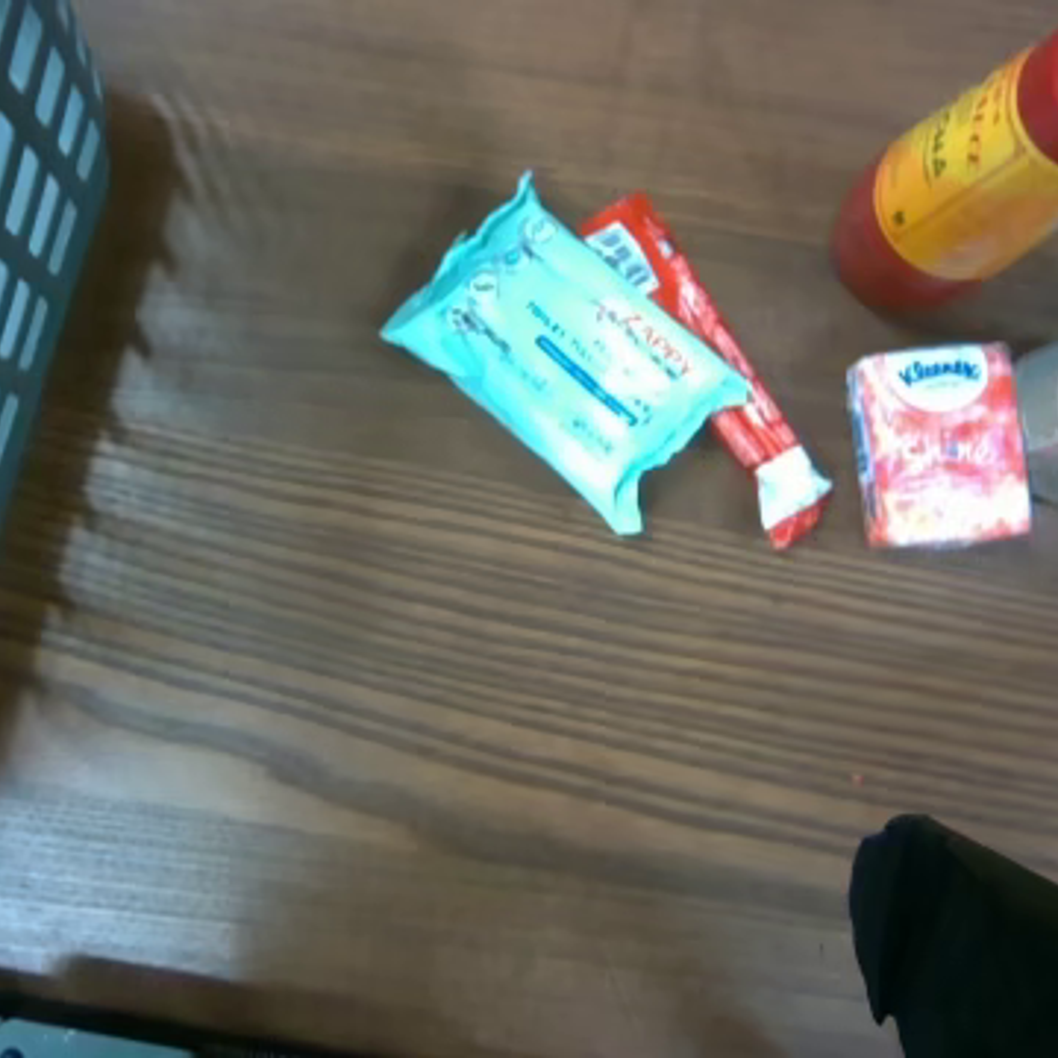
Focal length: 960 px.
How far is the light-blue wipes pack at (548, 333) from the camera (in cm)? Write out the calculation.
Actual size ≈ 11.5 cm
Endpoints: (450, 251), (682, 445)
Size in pixels = √((682 − 450)² + (445 − 251)²) = 302 px
Depth = focal length × actual size ÷ size in pixels = 960 × 11.5 ÷ 302 = 36.6 cm
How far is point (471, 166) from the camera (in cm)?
39.4
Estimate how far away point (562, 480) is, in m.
0.39
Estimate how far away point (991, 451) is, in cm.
35.4
